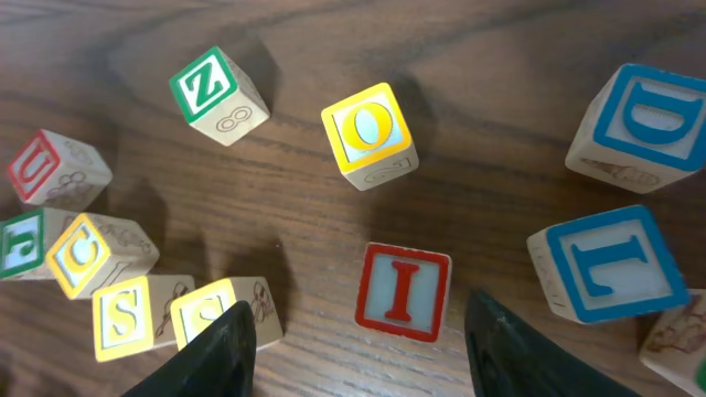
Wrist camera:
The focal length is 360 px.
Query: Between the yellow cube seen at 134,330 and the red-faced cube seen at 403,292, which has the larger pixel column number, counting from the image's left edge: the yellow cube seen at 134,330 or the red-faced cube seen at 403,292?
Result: The red-faced cube.
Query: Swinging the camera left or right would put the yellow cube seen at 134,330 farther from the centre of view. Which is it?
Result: Right.
